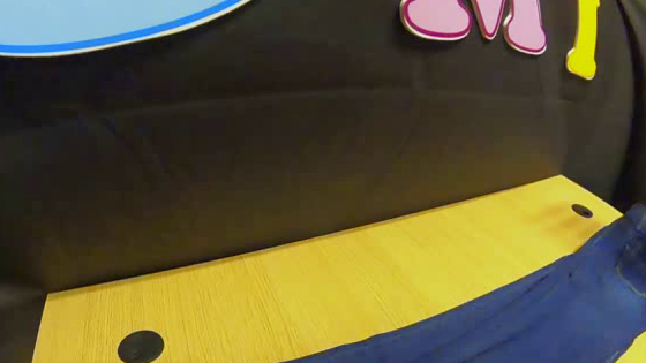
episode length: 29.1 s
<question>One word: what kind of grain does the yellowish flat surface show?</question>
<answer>wood</answer>
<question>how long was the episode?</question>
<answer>The episode lasted 29.1 s.</answer>
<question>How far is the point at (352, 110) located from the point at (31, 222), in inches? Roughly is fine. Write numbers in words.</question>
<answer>fourteen inches</answer>
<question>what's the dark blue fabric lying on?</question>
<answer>the light wooden desktop</answer>
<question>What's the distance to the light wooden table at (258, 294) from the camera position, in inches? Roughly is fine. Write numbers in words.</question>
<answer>sixteen inches</answer>
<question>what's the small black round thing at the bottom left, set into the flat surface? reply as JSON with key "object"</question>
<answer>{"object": "cable grommet"}</answer>
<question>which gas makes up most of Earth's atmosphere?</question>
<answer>nitrogen</answer>
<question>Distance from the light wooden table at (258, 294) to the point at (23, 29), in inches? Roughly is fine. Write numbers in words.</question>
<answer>fifteen inches</answer>
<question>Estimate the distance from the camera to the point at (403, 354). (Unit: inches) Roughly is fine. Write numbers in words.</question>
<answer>thirteen inches</answer>
